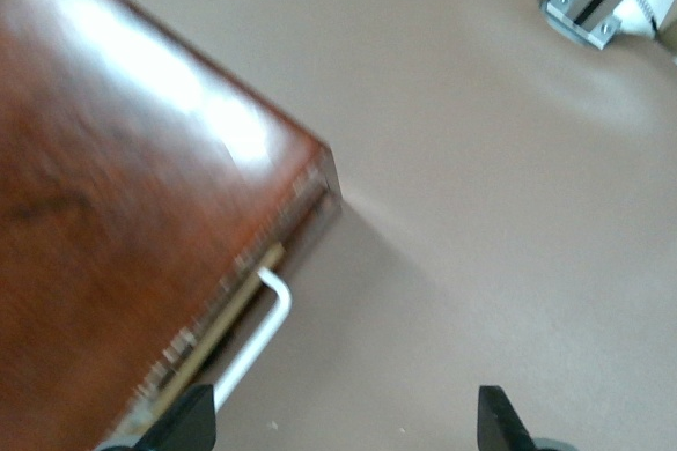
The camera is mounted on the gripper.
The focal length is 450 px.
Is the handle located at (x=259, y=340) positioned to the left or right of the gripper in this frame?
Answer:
Left
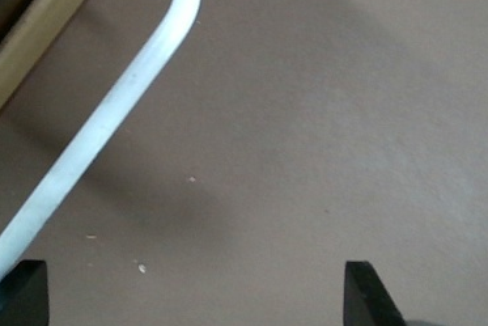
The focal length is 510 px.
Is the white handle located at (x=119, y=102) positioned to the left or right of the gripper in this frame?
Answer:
Left
